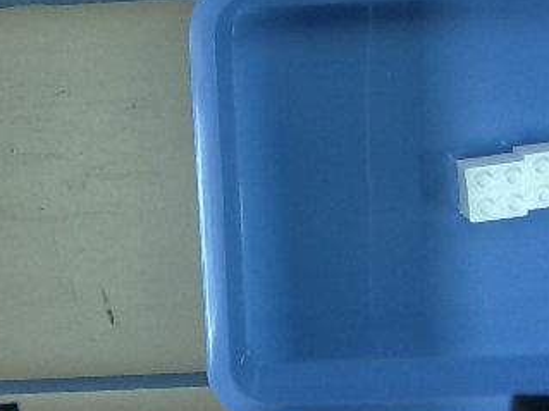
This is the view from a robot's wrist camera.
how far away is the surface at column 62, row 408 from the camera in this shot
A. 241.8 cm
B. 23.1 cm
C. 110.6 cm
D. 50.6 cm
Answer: D
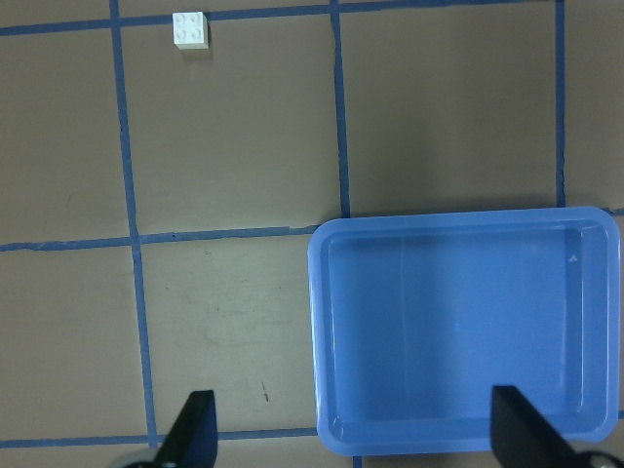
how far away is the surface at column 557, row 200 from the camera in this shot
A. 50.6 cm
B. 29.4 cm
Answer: A
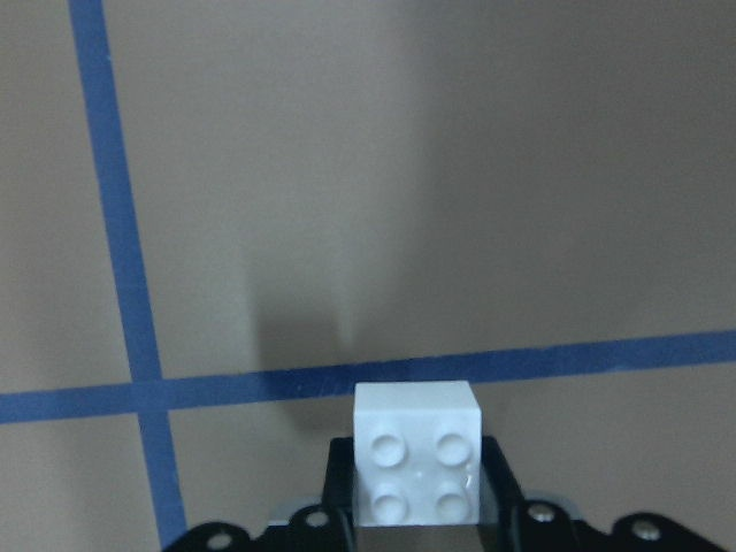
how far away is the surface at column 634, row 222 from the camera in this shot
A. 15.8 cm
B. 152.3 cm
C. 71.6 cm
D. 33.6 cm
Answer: A
